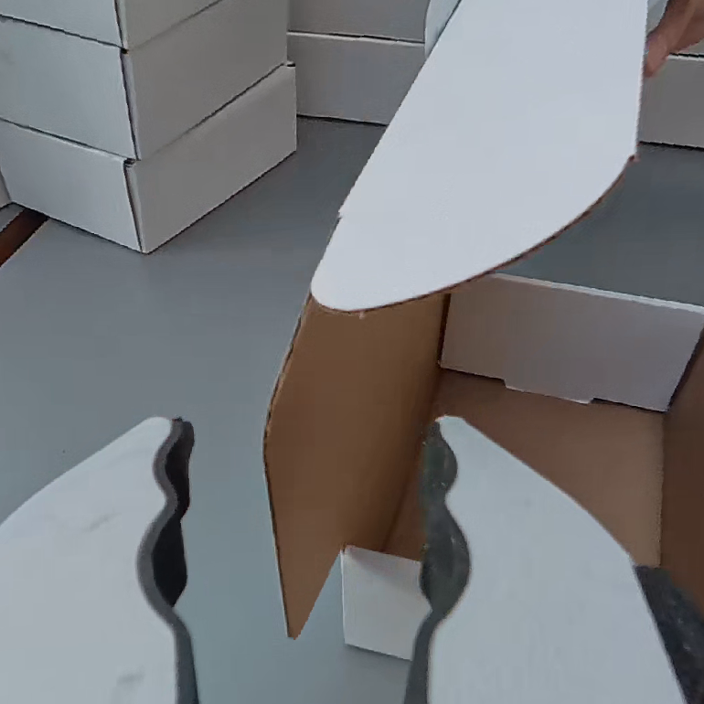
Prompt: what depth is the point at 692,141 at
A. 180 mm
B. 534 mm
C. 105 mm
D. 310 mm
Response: B. 534 mm

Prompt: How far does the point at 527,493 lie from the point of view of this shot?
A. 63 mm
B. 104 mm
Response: B. 104 mm

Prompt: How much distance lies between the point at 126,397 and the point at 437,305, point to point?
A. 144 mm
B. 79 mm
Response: A. 144 mm

